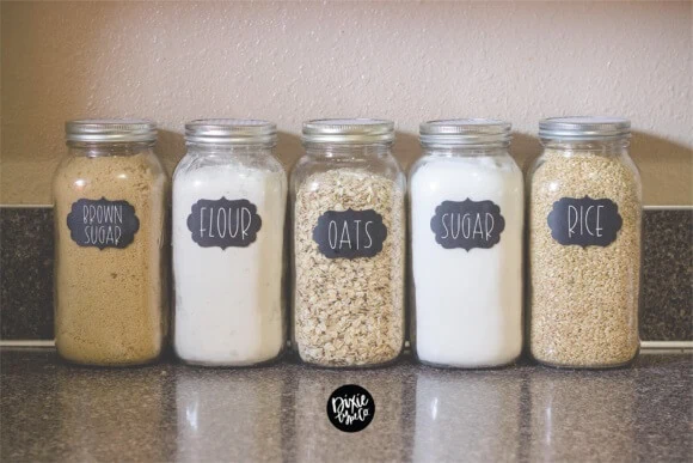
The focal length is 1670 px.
* **max dimension of the silver metal jar lid seen at <465, 132> (m):** 0.09
